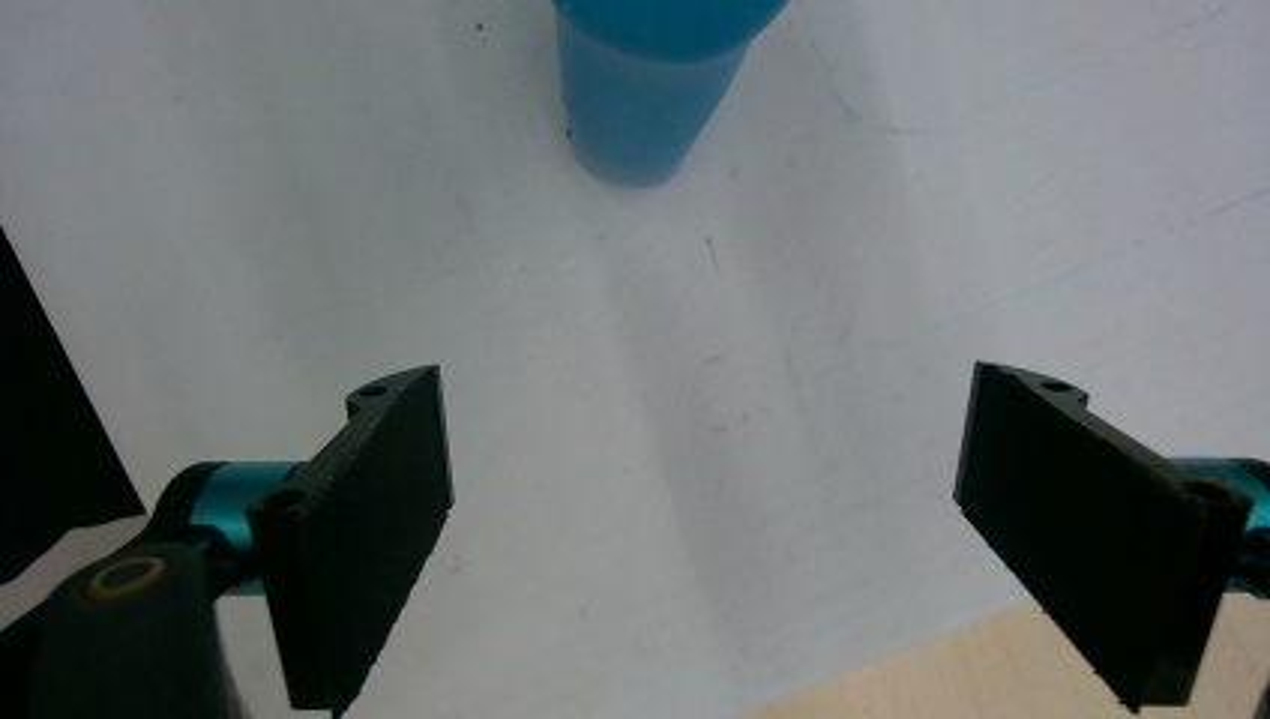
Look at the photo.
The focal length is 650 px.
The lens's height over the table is 10 inches.
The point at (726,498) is 0 inches above the table.
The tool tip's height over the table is 5 inches.
